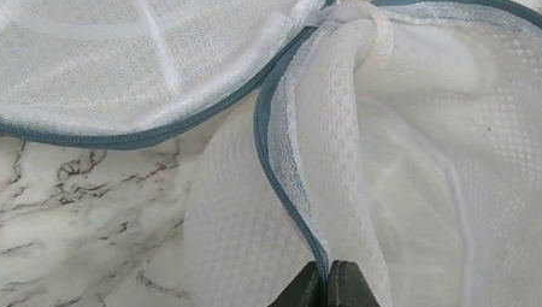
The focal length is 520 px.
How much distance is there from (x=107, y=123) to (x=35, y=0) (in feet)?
0.173

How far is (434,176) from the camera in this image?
0.790 ft

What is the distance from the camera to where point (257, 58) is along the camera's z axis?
0.230 metres

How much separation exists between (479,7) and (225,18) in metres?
0.106

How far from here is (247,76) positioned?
0.228 metres

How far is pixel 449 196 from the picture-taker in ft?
0.780

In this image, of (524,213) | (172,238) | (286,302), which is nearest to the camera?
(286,302)

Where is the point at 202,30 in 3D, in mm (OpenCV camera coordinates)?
(-27, -51, 231)

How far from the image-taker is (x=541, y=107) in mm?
183

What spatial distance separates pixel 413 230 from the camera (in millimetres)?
246

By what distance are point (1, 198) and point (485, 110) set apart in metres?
0.182

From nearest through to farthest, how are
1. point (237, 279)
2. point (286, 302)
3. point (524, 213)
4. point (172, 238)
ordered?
1. point (286, 302)
2. point (237, 279)
3. point (524, 213)
4. point (172, 238)

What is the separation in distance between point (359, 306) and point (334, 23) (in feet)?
0.337

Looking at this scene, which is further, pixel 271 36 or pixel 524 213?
pixel 271 36

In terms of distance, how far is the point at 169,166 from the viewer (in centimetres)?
22.7

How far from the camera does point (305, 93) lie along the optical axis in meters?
0.160

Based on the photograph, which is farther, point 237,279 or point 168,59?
point 168,59

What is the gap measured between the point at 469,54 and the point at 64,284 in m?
0.173

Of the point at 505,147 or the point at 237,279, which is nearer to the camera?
the point at 237,279

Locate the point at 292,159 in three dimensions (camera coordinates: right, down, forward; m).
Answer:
(0.007, 0.002, 0.153)

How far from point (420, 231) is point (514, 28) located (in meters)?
0.107

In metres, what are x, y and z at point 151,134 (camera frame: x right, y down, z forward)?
(-0.046, -0.007, 0.217)

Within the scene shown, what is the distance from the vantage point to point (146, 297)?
215 millimetres
